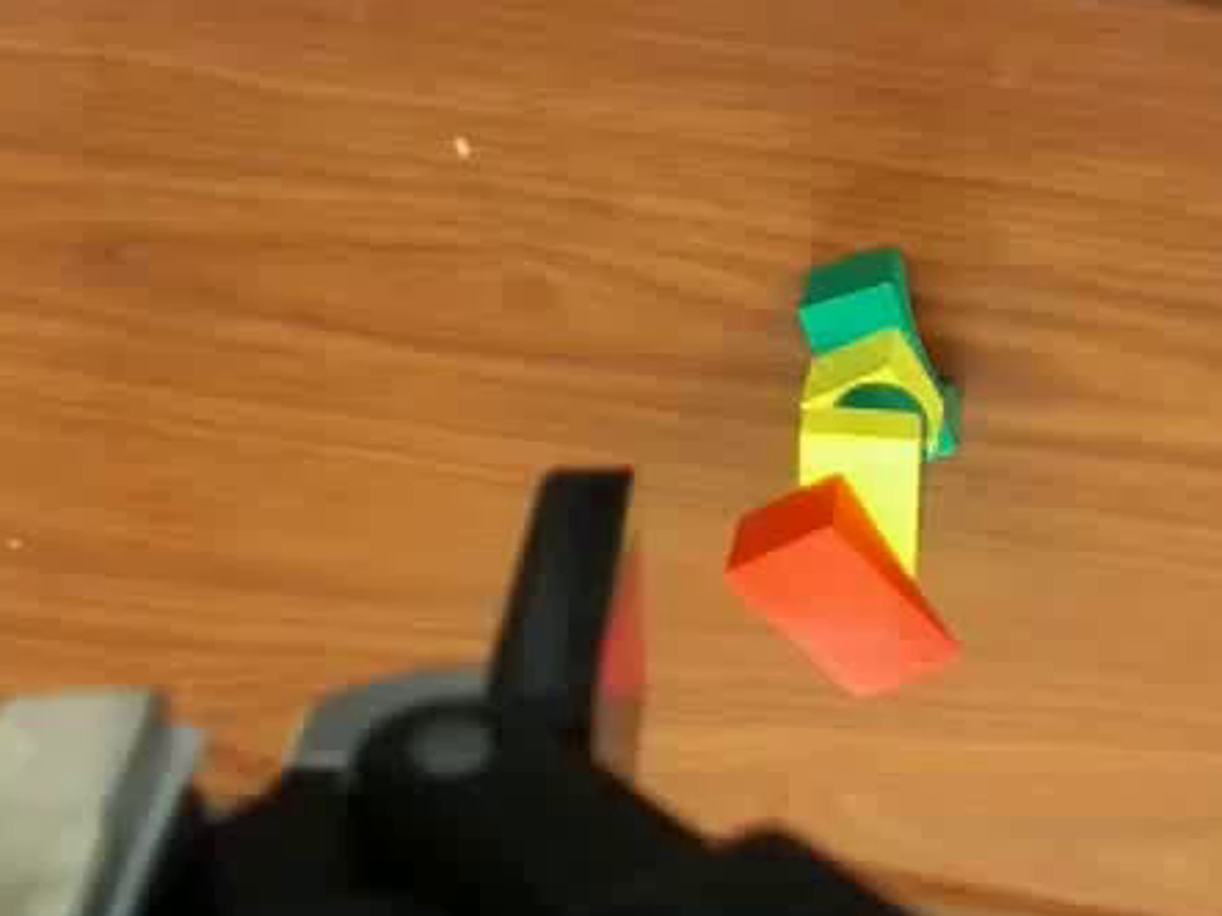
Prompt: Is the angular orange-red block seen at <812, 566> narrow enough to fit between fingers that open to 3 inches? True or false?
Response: true

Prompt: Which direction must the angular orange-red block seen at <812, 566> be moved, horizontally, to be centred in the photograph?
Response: left

